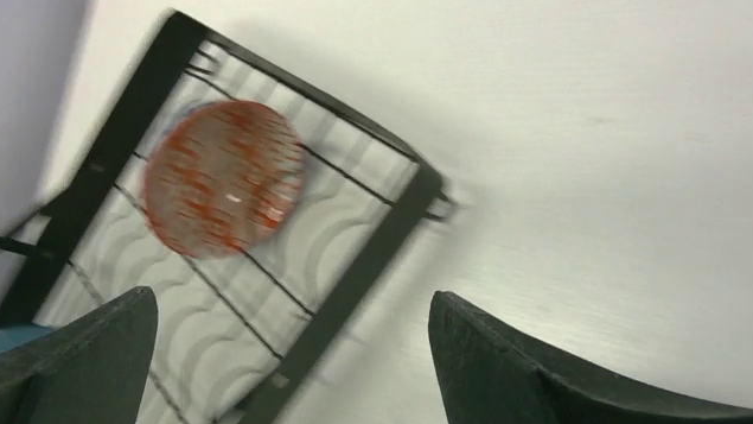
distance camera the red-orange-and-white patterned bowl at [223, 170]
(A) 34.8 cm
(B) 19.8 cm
A
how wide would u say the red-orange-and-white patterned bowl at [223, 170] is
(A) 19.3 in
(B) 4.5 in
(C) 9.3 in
B
